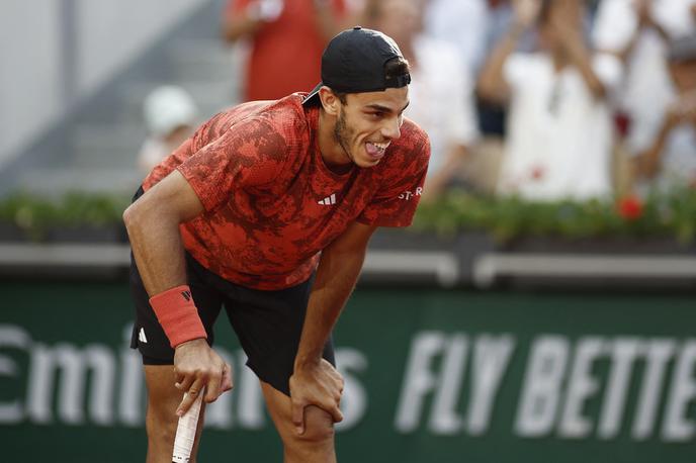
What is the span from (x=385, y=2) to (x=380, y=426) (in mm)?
2655

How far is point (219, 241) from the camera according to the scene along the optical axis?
33.2 feet

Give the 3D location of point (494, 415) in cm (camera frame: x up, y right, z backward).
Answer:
(-103, 81, -1477)

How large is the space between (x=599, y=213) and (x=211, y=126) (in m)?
5.05

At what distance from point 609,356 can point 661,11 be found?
10.5 feet

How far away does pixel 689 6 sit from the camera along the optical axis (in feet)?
55.6

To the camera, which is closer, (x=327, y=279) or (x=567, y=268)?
(x=327, y=279)

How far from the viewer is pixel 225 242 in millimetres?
10078

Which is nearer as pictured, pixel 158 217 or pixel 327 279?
pixel 158 217

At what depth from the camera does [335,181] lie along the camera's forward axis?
9.54 metres

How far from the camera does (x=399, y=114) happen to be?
29.6ft

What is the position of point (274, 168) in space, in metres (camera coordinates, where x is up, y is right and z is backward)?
(0.22, -0.25, -9.07)

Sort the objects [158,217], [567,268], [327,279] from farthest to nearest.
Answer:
[567,268], [327,279], [158,217]

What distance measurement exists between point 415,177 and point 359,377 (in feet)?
16.6

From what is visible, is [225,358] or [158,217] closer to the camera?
[158,217]

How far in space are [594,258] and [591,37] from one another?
2779mm

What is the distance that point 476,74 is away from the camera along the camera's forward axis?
17.8 metres

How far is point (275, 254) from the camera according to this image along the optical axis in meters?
10.00

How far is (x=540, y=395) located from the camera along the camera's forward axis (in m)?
14.7

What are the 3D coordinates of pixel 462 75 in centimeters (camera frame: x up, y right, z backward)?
(98, 72, -1659)

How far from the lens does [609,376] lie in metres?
14.7

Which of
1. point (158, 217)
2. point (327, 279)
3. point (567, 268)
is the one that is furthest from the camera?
point (567, 268)

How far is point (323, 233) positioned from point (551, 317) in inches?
199
